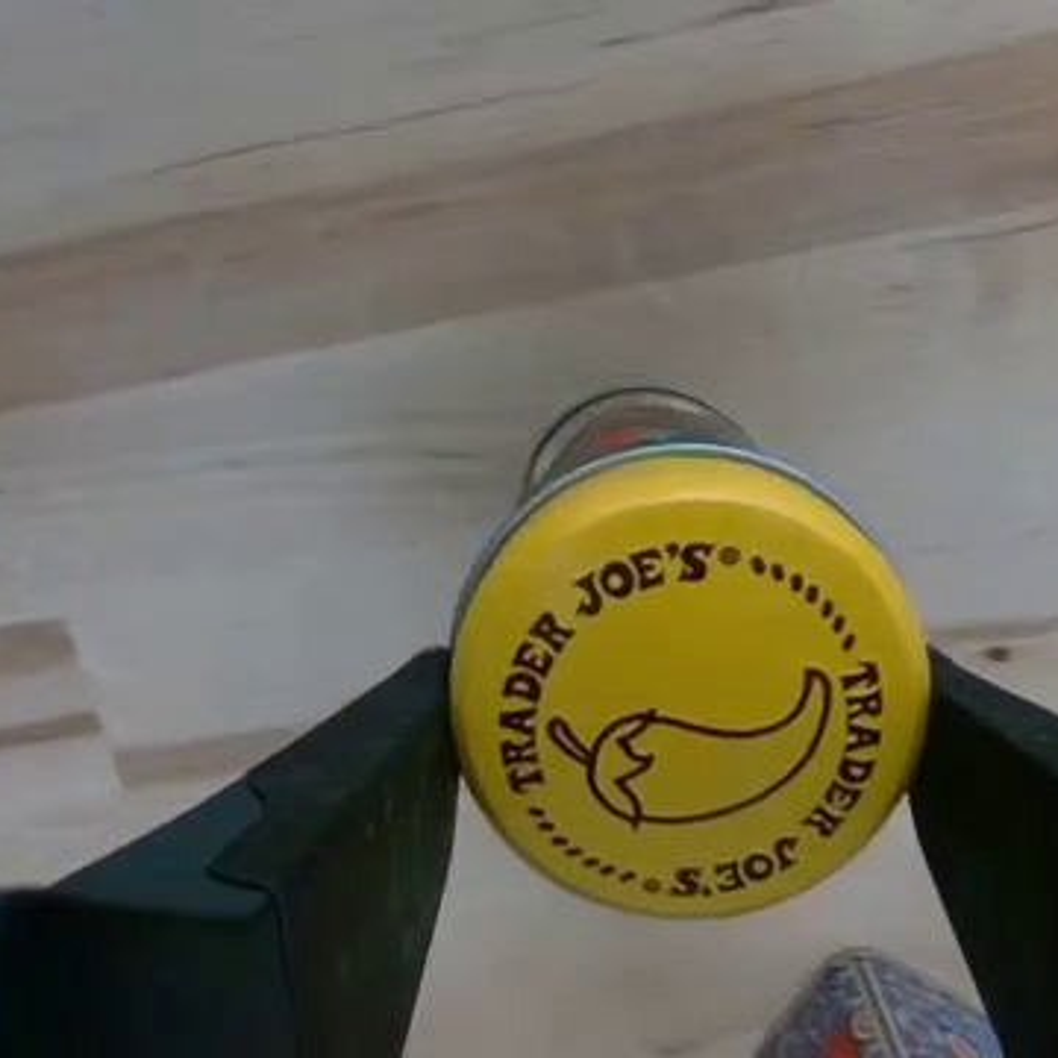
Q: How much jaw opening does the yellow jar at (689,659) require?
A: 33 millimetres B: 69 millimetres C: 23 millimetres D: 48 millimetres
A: D
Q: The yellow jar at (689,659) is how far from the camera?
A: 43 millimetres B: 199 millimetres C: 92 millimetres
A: C
